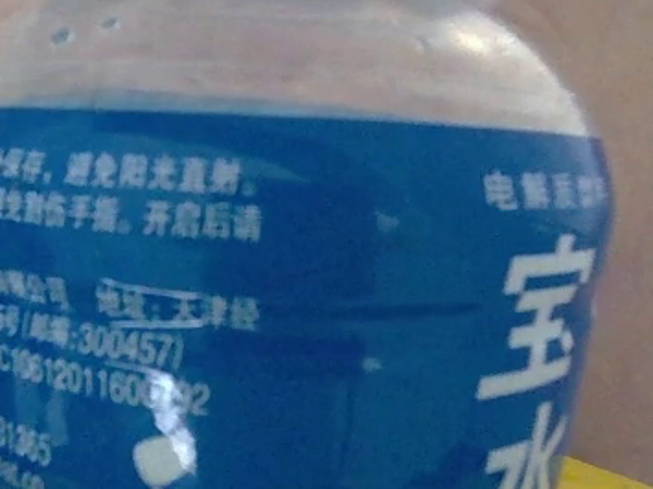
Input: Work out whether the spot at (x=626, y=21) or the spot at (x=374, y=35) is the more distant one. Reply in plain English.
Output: Of the spot at (x=626, y=21) and the spot at (x=374, y=35), the one farther from the camera is the spot at (x=626, y=21).
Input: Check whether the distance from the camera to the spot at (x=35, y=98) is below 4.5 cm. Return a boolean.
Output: False
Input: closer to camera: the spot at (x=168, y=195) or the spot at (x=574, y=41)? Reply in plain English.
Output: Between the spot at (x=574, y=41) and the spot at (x=168, y=195), the nearer to the camera turns out to be the spot at (x=168, y=195).
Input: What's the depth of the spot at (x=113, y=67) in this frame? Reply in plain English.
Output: The distance between the lens and the spot at (x=113, y=67) is 5.8 cm.
